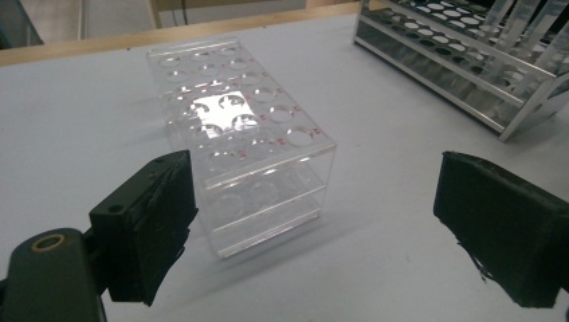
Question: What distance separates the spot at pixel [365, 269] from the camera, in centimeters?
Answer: It's about 19.2 centimeters away.

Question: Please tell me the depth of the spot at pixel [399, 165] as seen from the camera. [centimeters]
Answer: Somewhere near 25.9 centimeters.

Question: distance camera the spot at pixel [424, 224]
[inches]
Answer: Looks like 8.6 inches.

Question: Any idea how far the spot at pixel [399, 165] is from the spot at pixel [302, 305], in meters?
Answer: Around 0.150 meters.

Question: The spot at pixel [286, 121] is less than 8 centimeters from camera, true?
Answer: No.

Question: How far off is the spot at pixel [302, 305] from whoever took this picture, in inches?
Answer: 6.8 inches from the camera.

